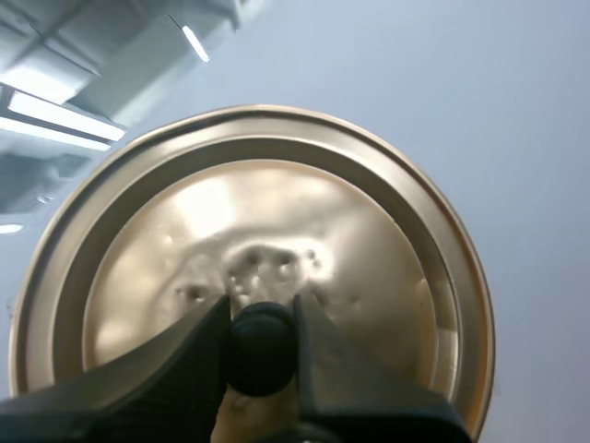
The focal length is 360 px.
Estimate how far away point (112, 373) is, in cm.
7.4
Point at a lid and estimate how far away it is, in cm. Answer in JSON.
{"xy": [254, 203], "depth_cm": 14.0}
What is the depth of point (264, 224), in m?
0.139
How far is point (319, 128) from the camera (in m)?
0.137
